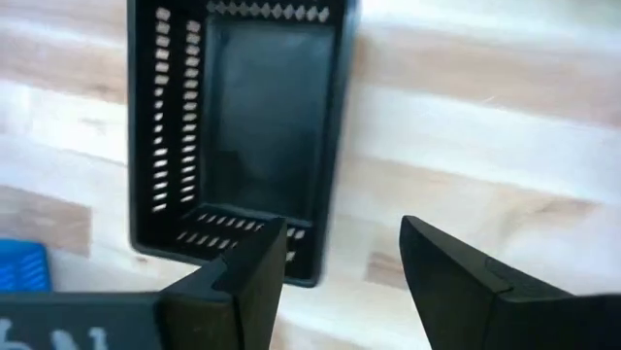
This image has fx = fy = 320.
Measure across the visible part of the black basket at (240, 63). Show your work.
Actual size ≈ 11.3 cm
Edges: (129, 143), (337, 143)
Apparent size = 337 - 129 = 208 px
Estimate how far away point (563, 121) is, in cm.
19.1
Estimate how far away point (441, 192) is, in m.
0.212
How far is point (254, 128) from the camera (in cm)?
22.1
